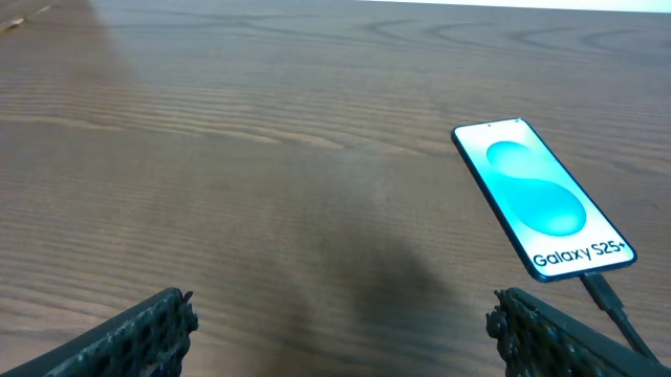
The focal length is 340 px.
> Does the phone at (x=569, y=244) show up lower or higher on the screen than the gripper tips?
The phone at (x=569, y=244) is higher in the picture.
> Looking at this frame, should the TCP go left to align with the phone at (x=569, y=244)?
Nope.
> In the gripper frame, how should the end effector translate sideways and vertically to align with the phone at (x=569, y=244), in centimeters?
It's 16.3 centimeters to the right and 6.6 centimeters down.
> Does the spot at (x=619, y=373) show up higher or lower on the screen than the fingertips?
The spot at (x=619, y=373) is lower in the photo.
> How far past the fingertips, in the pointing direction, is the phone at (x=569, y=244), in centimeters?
Close to 12.5 centimeters.
